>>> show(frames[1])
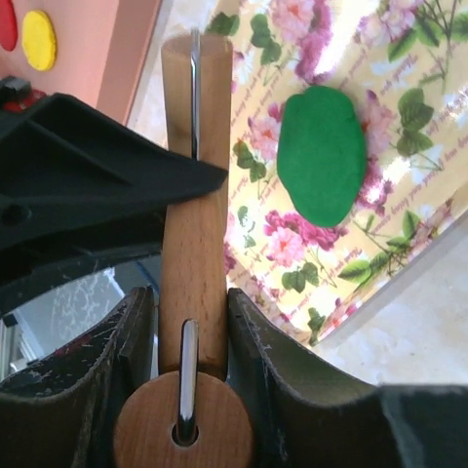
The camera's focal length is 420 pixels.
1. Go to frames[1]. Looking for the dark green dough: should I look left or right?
right
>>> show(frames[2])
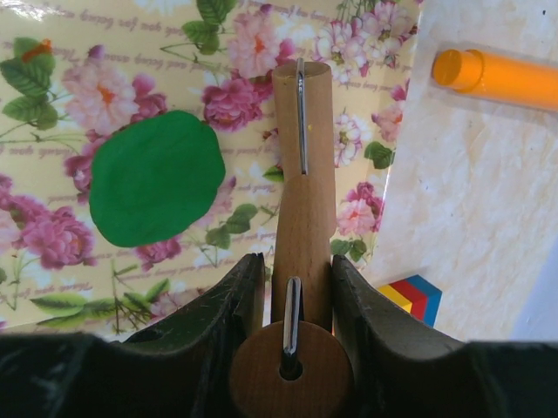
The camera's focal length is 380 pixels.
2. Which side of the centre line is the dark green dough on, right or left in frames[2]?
left
